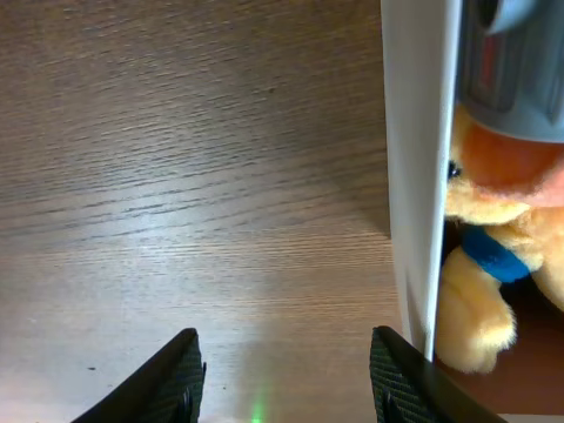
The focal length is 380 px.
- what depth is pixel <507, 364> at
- 12.9 cm
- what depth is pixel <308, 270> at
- 20.6 cm
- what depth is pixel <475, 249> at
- 12.2 cm
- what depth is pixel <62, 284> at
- 24.5 cm
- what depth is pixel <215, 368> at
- 28.8 cm
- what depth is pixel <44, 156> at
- 18.1 cm
